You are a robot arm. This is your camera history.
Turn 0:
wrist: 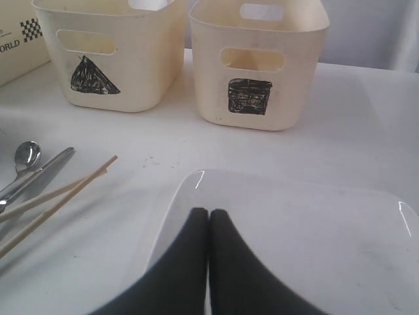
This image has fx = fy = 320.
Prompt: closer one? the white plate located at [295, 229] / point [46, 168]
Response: the white plate located at [295, 229]

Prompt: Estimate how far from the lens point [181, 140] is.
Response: ~456 mm

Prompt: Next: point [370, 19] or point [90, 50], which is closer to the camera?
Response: point [90, 50]

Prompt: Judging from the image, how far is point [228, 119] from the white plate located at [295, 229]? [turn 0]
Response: ~200 mm

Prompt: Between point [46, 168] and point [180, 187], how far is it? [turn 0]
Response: ~163 mm

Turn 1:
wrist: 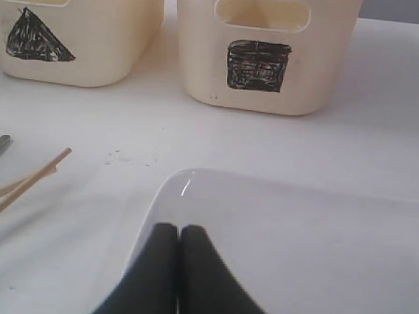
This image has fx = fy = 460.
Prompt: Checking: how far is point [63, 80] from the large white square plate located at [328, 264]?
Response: ~340 mm

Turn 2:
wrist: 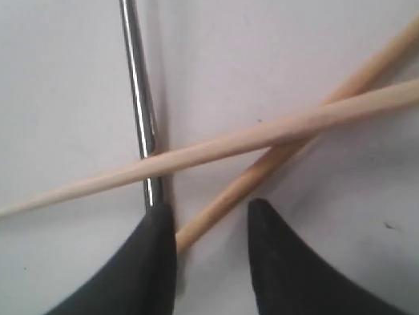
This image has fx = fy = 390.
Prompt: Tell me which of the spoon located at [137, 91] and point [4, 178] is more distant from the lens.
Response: point [4, 178]

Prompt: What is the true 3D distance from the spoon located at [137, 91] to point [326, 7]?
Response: ~71 mm

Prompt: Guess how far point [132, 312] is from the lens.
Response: ~72 mm

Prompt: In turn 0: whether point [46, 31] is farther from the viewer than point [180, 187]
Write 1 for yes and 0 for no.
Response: 1

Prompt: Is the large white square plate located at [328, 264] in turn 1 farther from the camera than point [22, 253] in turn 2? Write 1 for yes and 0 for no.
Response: 1

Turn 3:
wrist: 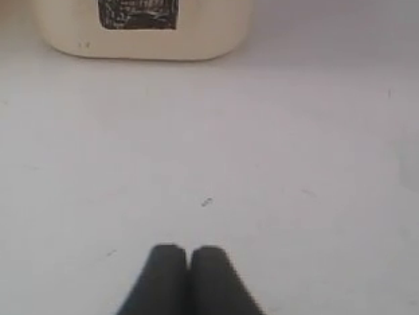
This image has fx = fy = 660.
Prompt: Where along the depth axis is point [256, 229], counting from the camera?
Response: ~344 mm

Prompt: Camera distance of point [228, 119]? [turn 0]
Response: ~476 mm

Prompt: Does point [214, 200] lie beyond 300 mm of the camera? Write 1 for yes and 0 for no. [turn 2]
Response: 0

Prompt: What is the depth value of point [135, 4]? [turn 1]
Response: ~478 mm

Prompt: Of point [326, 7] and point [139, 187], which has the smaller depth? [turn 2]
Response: point [326, 7]

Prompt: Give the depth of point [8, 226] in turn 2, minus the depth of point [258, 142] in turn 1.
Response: -260 mm

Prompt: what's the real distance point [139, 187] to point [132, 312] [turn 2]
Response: ~86 mm

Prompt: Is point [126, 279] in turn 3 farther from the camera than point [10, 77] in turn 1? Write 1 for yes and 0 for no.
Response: 0

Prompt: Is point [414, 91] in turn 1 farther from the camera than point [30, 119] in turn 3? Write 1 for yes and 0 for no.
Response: 1

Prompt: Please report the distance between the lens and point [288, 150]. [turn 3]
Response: ~396 mm

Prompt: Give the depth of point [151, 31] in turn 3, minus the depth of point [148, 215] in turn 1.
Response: 83 mm

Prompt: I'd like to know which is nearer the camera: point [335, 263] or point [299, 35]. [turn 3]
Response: point [335, 263]

